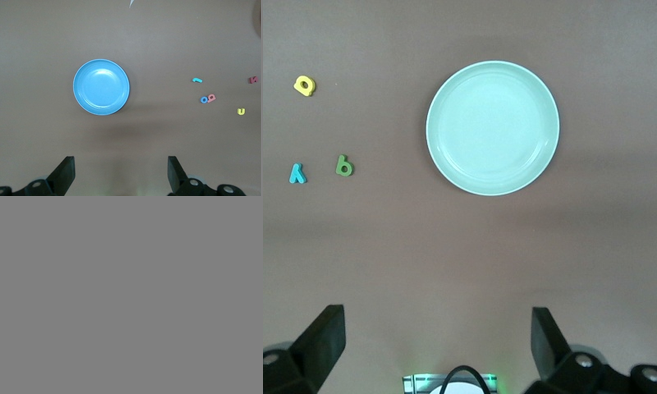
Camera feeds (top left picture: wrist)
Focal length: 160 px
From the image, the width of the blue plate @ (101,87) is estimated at 0.198 m.
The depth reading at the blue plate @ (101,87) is 0.570 m.
